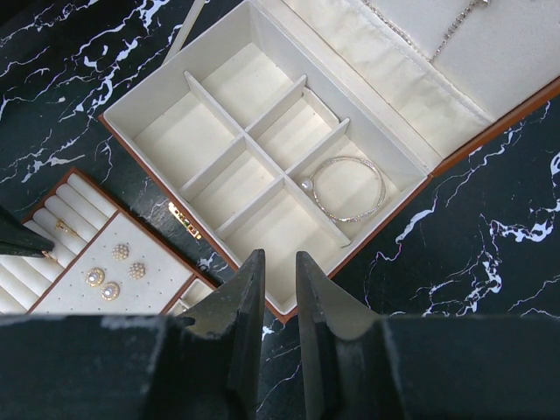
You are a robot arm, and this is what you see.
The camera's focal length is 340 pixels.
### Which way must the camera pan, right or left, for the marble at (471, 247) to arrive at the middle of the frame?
Right

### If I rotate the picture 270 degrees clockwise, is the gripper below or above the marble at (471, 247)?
Below

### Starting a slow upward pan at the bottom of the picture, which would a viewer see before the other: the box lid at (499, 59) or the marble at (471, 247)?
The marble

